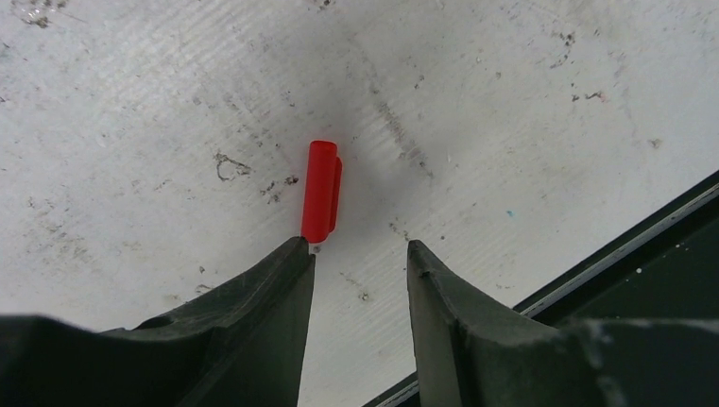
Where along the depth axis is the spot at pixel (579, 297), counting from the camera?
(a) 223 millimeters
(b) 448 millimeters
(a)
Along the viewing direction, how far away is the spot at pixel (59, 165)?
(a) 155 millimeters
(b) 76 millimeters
(a)
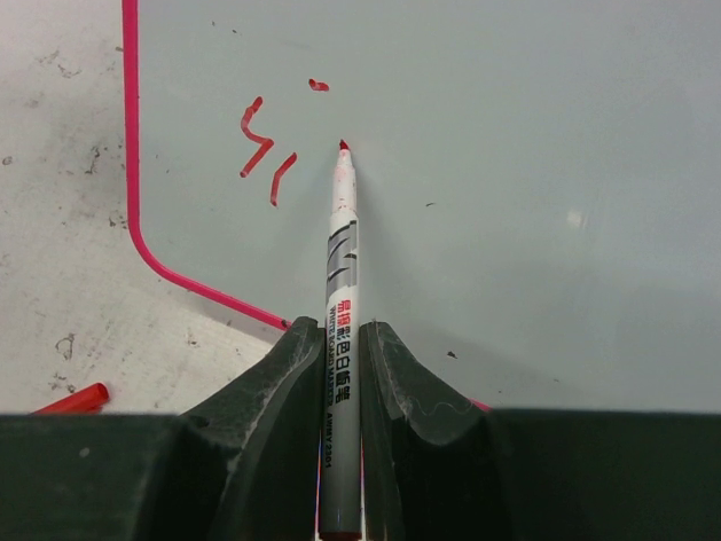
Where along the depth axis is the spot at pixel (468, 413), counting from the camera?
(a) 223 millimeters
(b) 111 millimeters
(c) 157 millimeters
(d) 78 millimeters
(d)
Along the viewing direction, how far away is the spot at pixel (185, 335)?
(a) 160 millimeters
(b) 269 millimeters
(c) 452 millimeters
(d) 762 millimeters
(b)
